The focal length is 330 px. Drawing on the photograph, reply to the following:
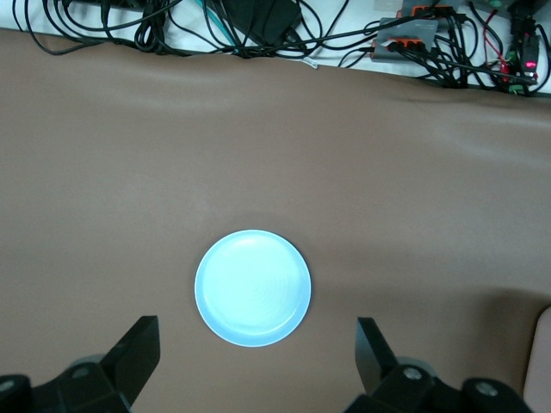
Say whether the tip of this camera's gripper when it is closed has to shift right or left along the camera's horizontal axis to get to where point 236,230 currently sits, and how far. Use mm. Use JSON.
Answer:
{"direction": "left", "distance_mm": 59}

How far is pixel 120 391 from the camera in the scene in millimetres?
116

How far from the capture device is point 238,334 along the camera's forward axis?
1.760 ft

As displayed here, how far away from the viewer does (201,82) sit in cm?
57.0

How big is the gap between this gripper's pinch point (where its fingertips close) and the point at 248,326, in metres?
0.400

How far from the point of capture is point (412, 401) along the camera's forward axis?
3.60 inches

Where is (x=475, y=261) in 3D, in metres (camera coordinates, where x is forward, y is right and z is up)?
(0.549, 0.327, -0.086)

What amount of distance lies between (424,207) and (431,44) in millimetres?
271

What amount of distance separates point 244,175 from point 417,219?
29.8 centimetres

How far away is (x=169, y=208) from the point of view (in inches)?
21.95

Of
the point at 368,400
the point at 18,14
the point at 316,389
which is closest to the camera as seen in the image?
the point at 368,400

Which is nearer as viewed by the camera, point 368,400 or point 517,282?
point 368,400

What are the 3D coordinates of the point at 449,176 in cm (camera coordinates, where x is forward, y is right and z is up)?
(55.8, 28.8, 5.6)

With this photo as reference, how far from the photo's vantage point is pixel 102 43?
57.5 cm

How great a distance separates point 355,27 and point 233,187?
0.350 meters

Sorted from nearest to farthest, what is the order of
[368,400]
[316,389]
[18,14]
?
[368,400]
[316,389]
[18,14]

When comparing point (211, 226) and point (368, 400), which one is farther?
point (211, 226)

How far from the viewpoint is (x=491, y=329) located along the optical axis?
0.543 meters

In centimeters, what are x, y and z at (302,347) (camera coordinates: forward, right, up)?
(54.4, 4.0, -22.4)

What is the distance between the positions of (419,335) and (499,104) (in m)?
0.413

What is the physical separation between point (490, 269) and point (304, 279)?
1.017 ft

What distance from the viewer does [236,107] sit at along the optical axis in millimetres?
567

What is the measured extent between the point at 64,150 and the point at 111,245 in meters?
0.184

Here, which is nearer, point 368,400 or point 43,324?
point 368,400

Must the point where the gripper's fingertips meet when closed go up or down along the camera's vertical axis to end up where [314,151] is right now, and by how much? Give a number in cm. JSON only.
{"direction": "up", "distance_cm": 16.0}

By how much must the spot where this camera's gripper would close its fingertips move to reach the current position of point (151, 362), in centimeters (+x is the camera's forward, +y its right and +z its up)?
(-2.2, -4.4, -0.3)

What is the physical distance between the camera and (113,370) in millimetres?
113
